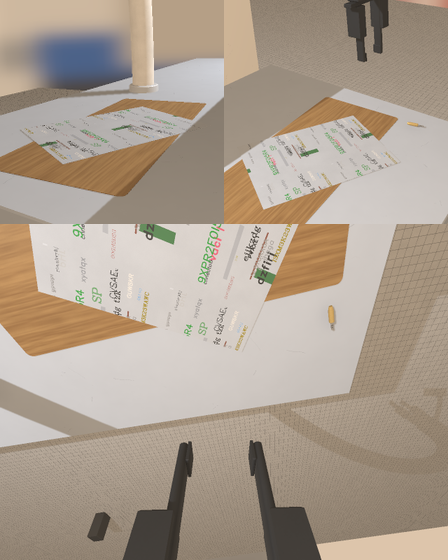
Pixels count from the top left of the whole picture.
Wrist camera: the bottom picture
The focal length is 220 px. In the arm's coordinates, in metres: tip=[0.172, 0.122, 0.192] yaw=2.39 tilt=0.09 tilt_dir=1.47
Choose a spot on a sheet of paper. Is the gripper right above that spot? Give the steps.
Sheet of paper: pixel (165, 272)
Going straight down, the gripper lands at: (210, 322)
Error right in the image ~ -0.059 m
Error up in the image ~ 0.068 m
Image right, in the arm's axes = (cos(yaw), sin(yaw)) = (cos(2.39), sin(2.39)) = (-0.731, 0.683)
Image up, in the arm's axes = (-sin(yaw), cos(yaw)) = (-0.683, -0.731)
Move = error right * image right + error up * image up = -0.059 * (-0.731, 0.683) + 0.068 * (-0.683, -0.731) = (-0.003, -0.090) m
New position = tip + move = (0.172, 0.122) + (-0.003, -0.090) = (0.169, 0.032) m
Distance to move = sqrt((-0.003)**2 + (-0.090)**2) = 0.090 m
Lined up (within 0.02 m)? 0.090 >= 0.02, so no
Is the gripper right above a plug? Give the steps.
Plug: pixel (331, 316)
Going straight down, the gripper lands at: (210, 322)
Error right in the image ~ 0.186 m
Error up in the image ~ 0.008 m
Image right, in the arm's axes = (cos(yaw), sin(yaw)) = (cos(2.39), sin(2.39)) = (-0.731, 0.683)
Image up, in the arm's axes = (-sin(yaw), cos(yaw)) = (-0.683, -0.731)
Move = error right * image right + error up * image up = 0.186 * (-0.731, 0.683) + 0.008 * (-0.683, -0.731) = (-0.141, 0.121) m
New position = tip + move = (0.172, 0.122) + (-0.141, 0.121) = (0.031, 0.243) m
Distance to move = sqrt((-0.141)**2 + 0.121**2) = 0.186 m
Lined up (within 0.02 m)? 0.186 >= 0.02, so no
